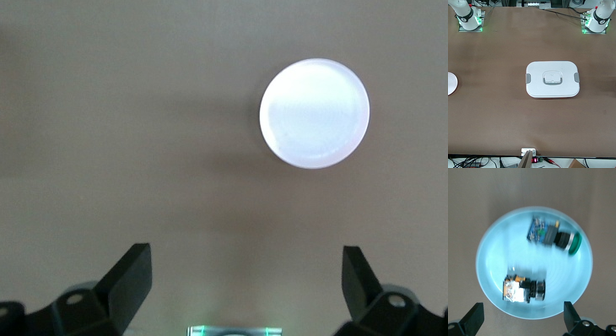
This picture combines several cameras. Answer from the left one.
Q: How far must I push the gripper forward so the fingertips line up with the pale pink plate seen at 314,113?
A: 0.406 m
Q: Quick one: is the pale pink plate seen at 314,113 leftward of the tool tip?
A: no
